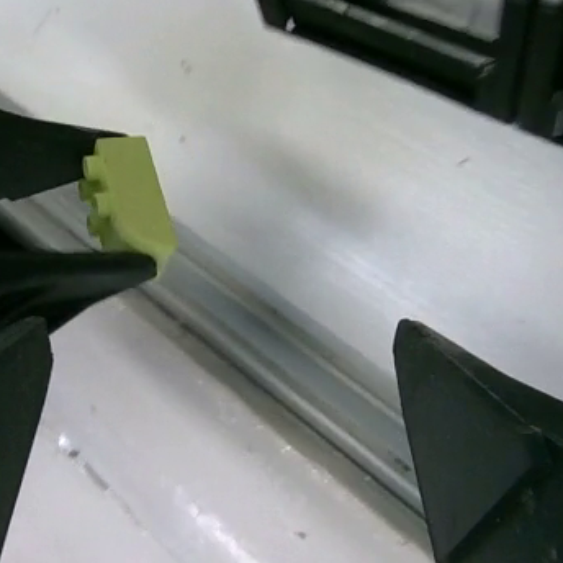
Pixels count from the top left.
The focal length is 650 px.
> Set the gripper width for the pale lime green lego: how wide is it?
2.7 cm, roughly.
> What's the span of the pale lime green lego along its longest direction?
4.3 cm, roughly.
